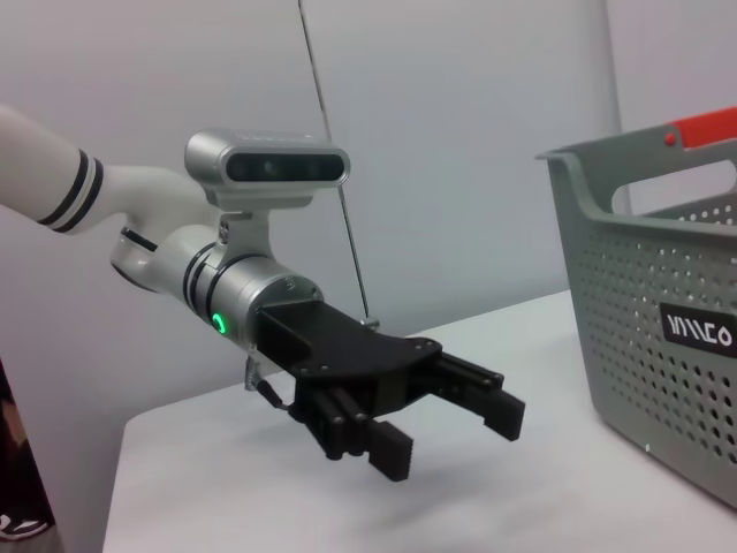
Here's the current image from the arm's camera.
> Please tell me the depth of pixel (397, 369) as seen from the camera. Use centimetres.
35 cm
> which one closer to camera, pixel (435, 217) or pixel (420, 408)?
pixel (420, 408)
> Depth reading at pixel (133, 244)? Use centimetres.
51 cm
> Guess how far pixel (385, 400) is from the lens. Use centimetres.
36 cm
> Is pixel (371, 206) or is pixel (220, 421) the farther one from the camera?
pixel (371, 206)
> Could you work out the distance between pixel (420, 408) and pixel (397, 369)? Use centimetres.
25 cm
